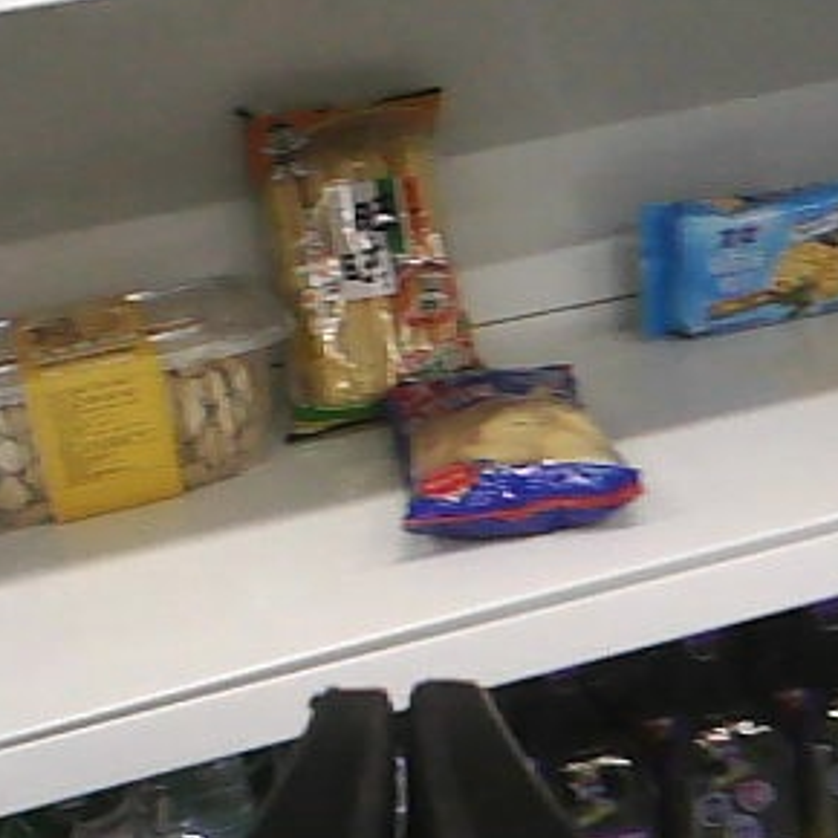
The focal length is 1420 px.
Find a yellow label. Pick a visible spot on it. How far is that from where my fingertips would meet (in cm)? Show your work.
Where the fingertips would meet: at (391, 783), depth: about 12.0 cm
Yellow label: at (93, 379), depth: about 74.6 cm
Forward = object depth - fingertip depth = 74.6 - 12.0 = 62.6 cm
Right of the fingertips: about -15.6 cm
Down from the fingertips: about -5.5 cm
Distance = sqrt(forward^2 + right^2 + down^2) = sqrt(62.6^2 + (-15.6)^2 + (-5.5)^2) = 64.7 cm
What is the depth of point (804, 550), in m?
0.643
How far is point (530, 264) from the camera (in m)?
0.966
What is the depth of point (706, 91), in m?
0.963
